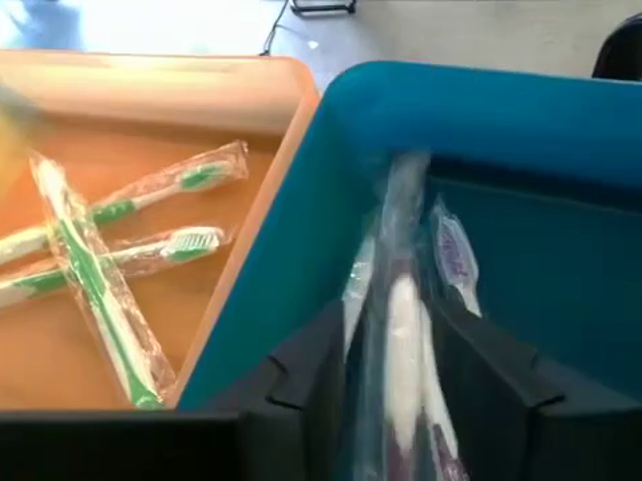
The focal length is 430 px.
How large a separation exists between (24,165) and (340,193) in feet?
0.816

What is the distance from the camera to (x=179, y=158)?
27.2 cm

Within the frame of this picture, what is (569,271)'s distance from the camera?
0.173 m

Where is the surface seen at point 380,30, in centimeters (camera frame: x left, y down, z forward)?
(-21.5, -75.7, 153.8)

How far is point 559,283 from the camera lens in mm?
172

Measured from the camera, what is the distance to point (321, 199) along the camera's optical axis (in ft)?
0.603

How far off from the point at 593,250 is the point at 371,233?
94 mm

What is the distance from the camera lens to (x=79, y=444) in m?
0.036

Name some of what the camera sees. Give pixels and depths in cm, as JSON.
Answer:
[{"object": "wrapped toothbrush", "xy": [401, 321], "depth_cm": 16.4}, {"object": "blue bin", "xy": [613, 254], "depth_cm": 17.0}]

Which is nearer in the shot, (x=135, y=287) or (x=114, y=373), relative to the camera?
(x=114, y=373)

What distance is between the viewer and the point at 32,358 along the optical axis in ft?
0.791

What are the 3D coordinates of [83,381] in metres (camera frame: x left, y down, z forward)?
(0.118, 0.070, 0.224)

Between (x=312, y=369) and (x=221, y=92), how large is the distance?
8.00 inches

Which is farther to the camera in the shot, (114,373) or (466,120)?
(114,373)

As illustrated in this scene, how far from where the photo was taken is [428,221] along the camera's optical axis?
19.5 cm

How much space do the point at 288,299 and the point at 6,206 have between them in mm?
241

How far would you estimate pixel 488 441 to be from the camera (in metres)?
0.070

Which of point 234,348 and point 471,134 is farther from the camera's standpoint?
point 471,134
